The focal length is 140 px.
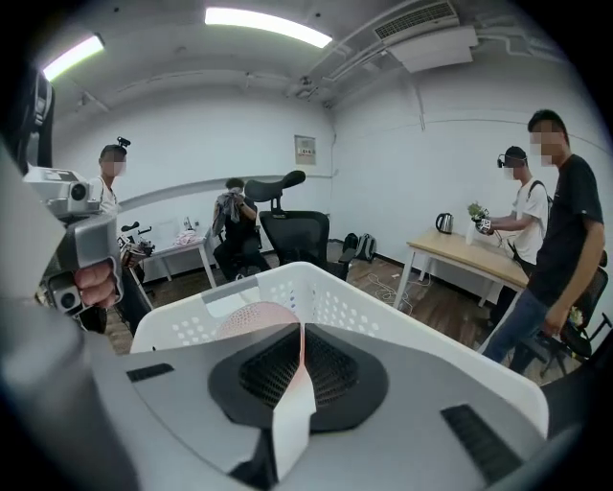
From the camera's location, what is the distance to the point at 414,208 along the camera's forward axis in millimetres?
1737

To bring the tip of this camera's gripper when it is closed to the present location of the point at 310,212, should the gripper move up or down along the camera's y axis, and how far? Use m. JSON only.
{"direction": "up", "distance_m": 0.262}

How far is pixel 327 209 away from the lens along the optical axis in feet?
10.305

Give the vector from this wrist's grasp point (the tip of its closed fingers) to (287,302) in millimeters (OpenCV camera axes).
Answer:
(-19, 33, 134)

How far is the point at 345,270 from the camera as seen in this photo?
3.715 ft

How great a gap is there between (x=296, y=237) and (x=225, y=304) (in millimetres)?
712

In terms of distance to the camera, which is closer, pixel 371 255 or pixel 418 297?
pixel 418 297

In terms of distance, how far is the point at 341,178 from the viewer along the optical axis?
2.740 meters

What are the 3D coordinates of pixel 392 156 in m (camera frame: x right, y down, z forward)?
(1.356, -1.452, 1.772)

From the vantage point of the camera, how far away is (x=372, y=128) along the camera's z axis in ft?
6.048

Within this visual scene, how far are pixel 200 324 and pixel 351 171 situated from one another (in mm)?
3046

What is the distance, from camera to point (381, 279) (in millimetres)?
1857

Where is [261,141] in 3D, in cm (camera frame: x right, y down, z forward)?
(-70.0, -185.4, 203.7)

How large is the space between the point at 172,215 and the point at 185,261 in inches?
30.93

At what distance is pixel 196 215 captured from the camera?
2026mm

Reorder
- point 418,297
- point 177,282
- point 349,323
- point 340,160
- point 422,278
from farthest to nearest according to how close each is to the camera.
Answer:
point 340,160 > point 177,282 > point 422,278 > point 418,297 > point 349,323

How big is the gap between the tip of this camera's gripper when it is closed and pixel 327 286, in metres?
0.106

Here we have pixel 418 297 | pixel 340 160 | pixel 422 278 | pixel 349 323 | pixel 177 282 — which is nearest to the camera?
pixel 349 323

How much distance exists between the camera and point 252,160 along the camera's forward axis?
209.6 centimetres

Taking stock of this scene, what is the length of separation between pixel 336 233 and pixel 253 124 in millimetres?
2696

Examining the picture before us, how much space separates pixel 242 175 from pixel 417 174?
2622 mm

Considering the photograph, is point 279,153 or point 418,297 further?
point 279,153

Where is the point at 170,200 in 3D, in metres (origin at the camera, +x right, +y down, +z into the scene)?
(-2.073, -0.810, 1.750)

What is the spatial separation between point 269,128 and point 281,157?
56.2 cm

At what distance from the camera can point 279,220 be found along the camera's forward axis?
84.2 centimetres

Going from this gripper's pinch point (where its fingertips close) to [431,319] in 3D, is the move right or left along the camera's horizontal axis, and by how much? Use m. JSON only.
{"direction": "right", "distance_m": 1.316}
